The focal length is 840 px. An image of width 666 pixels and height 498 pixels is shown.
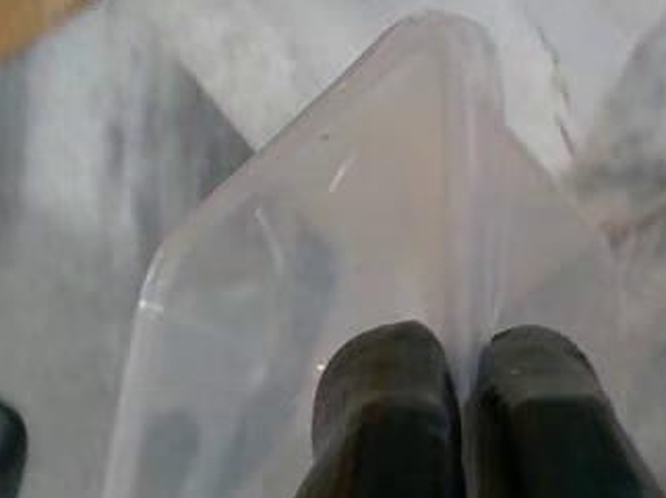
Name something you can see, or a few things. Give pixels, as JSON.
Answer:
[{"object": "clear plastic tray", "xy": [336, 304]}]

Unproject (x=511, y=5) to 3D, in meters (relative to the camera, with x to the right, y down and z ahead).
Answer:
(0.150, -0.203, 0.703)

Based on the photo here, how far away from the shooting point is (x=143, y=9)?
0.654 meters

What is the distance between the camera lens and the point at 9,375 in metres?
0.626

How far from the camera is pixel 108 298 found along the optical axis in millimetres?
641

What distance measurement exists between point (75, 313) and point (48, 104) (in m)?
0.156

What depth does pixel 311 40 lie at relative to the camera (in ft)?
2.217

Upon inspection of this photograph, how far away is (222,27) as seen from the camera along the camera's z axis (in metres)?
0.665

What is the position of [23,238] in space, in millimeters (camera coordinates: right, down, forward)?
(-227, -6, 635)

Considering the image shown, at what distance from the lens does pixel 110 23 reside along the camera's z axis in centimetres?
65.0

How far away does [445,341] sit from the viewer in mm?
98

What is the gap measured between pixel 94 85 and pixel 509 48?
0.333 m

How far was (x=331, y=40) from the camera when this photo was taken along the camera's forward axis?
26.71 inches

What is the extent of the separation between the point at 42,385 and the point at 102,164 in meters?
0.171

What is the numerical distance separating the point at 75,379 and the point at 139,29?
267 mm
